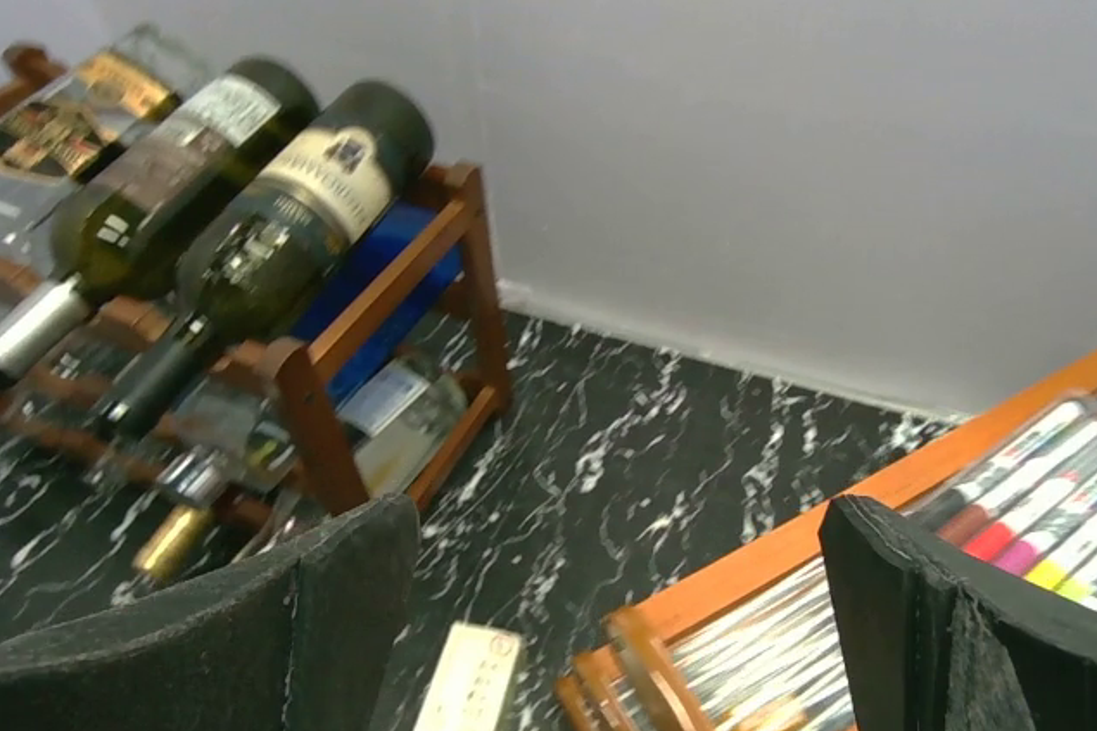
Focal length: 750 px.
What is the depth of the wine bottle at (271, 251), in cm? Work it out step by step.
Physical size: about 29.2 cm
Edge pixels: (97, 430), (414, 105)
Size in pixels = sqrt((414 - 97)^2 + (430 - 105)^2) = 454 px
Distance from the camera = focal length * physical size / size in pixels = 750 * 29.2 / 454 = 48.2 cm
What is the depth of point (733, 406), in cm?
77.2
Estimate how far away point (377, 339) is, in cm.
57.9
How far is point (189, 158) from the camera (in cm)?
48.6
